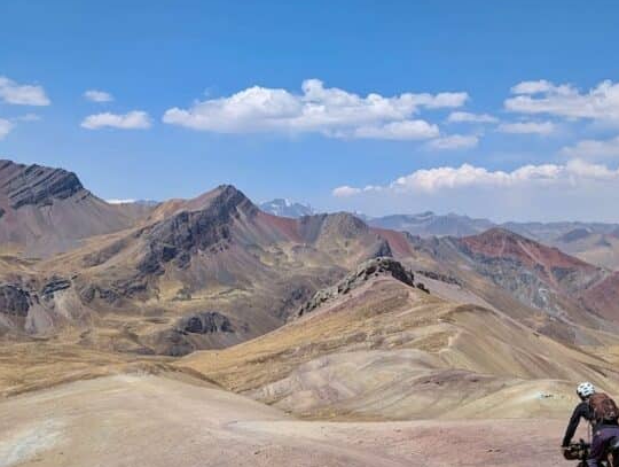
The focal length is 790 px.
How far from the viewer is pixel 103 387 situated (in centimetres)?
5147

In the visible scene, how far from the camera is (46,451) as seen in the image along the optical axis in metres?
34.8

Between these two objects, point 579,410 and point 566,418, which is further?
point 566,418

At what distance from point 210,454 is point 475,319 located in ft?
173

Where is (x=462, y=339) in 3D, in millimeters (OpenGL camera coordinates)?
(13123, -9166, -67813)

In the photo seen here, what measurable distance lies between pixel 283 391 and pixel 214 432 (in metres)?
31.5

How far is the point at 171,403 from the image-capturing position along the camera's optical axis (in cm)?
4156

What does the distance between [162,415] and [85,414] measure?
519 centimetres

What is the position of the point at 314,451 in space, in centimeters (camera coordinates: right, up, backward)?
(17, -705, -2544)

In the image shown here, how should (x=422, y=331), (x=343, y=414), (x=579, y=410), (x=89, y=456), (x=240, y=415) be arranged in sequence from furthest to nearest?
(x=422, y=331) → (x=343, y=414) → (x=240, y=415) → (x=89, y=456) → (x=579, y=410)

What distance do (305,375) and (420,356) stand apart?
9.66 m

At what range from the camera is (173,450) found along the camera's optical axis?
30.6m

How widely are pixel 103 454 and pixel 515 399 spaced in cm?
2167

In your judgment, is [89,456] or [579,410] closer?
[579,410]

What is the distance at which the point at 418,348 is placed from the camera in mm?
67128

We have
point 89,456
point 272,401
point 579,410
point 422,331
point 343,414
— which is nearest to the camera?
point 579,410

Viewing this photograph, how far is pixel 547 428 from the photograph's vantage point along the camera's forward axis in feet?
83.3

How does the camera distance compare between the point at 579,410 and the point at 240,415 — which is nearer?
the point at 579,410

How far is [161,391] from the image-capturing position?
46.2 meters

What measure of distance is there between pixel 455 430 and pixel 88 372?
1638 inches

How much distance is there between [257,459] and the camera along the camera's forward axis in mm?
26217

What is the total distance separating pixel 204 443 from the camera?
30327mm

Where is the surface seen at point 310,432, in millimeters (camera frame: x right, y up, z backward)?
(24, -7854, -31088)
